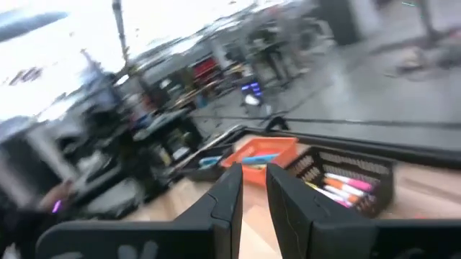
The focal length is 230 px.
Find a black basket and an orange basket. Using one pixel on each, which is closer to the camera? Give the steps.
Black basket: at (320, 161), depth ≈ 39.9 cm
Orange basket: at (261, 146), depth ≈ 56.2 cm
Compare the depths: 39.9 < 56.2
Closer: black basket
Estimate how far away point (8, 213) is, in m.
0.59
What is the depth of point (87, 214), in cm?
66.7
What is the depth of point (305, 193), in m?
0.07
